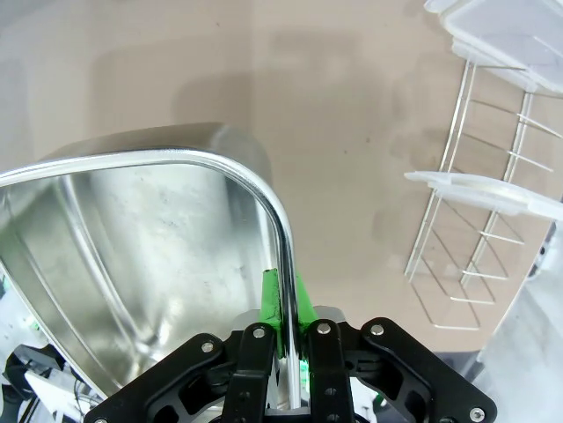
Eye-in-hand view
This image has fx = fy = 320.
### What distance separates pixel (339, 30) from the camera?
274 mm

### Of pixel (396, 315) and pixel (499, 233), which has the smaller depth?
Pixel (499, 233)

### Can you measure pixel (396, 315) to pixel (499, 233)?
181 mm

